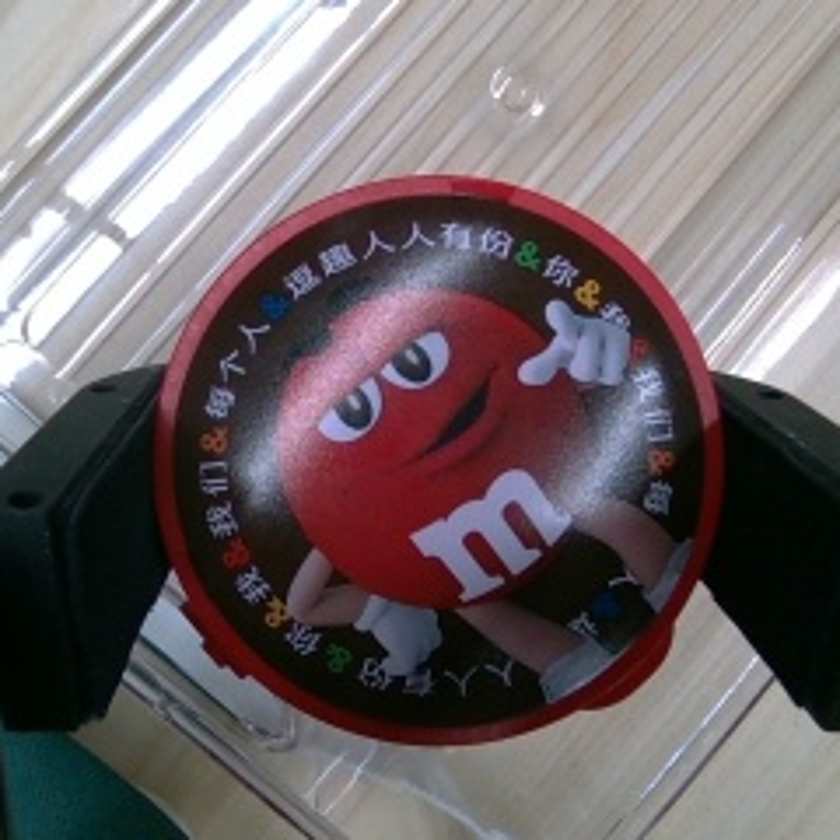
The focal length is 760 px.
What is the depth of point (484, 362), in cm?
7.4
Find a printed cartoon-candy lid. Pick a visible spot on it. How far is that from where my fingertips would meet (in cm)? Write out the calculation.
Where the fingertips would meet: pixel (446, 433), depth ≈ 11.2 cm
Printed cartoon-candy lid: pixel (442, 449), depth ≈ 7.4 cm
Ahead = object depth - fingertip depth = 7.4 - 11.2 = -3.8 cm
Right of the fingertips ≈ -0.4 cm
Down from the fingertips ≈ 0.1 cm
Distance = √(ahead² + right² + down²) = √((-3.8)² + (-0.4)² + 0.1²) = 3.8 cm
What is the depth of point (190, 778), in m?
0.17
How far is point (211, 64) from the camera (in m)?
0.17
